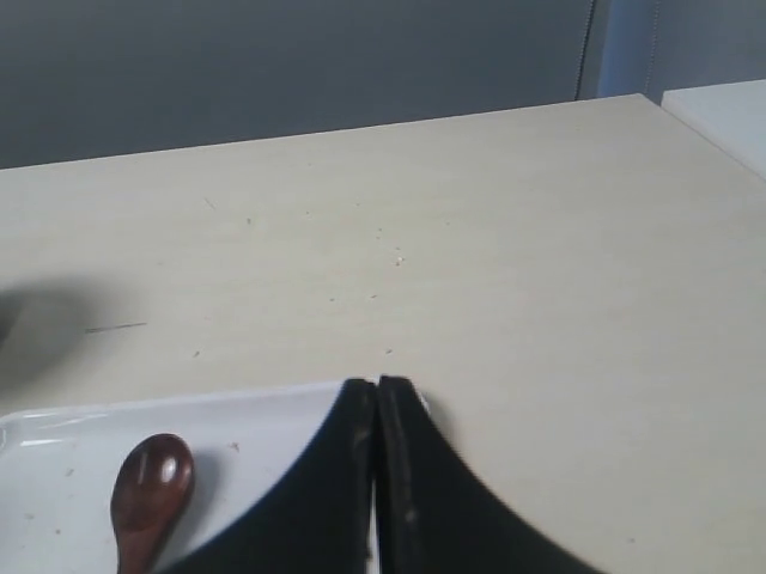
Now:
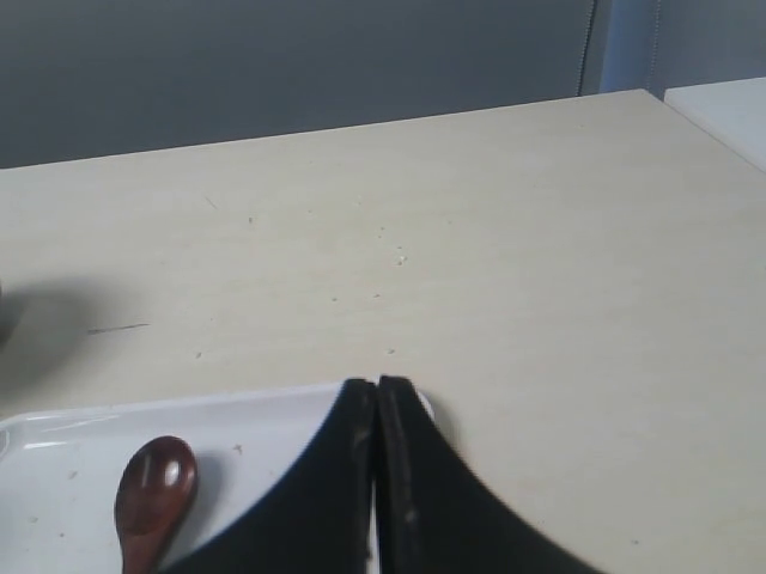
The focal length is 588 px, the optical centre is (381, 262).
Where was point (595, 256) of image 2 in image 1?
[592, 257]
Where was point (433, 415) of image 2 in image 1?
[432, 415]
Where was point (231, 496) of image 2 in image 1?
[228, 494]
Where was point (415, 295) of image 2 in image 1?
[413, 296]
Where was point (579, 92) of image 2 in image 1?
[577, 96]
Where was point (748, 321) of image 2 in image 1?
[744, 322]
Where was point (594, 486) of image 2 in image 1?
[590, 484]
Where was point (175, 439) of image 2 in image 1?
[172, 436]
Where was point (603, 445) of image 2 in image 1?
[600, 444]
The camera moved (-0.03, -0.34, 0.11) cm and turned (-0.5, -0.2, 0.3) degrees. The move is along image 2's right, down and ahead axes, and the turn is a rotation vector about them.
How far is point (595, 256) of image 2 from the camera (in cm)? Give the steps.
Match in image 1: (592, 257)
Lens distortion: small
With the camera's turn undone = (592, 257) rotated by (0.5, 0.2, -0.3) degrees = (594, 251)
Parallax in y = 251 − 256 = -5 px, too small to triangulate
Depth ≈ 43.2 cm
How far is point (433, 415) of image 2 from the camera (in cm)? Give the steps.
Match in image 1: (432, 415)
Lens distortion: small
With the camera's turn undone = (432, 415) rotated by (0.5, 0.2, -0.3) degrees = (435, 409)
Parallax in y = 409 − 415 = -6 px, too small to triangulate
Depth ≈ 33.0 cm
